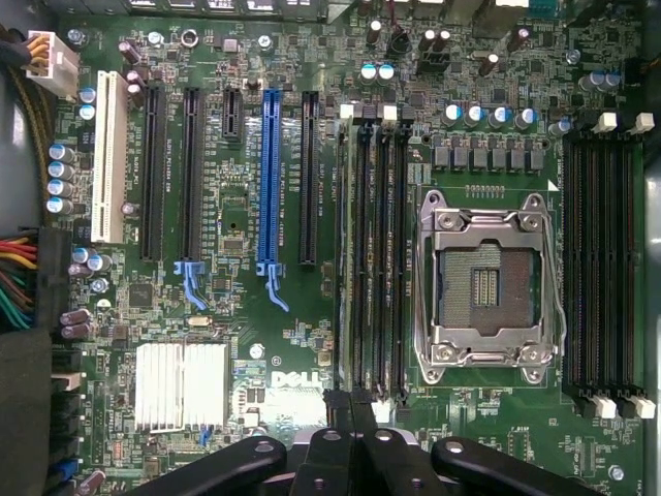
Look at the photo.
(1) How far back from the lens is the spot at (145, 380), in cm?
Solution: 20 cm
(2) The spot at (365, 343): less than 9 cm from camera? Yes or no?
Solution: no
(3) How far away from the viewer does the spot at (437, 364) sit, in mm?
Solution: 214 mm
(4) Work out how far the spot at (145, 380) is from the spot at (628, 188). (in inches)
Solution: 11 in
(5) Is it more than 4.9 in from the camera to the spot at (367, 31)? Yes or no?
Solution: yes
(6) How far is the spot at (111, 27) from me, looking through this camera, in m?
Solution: 0.22 m
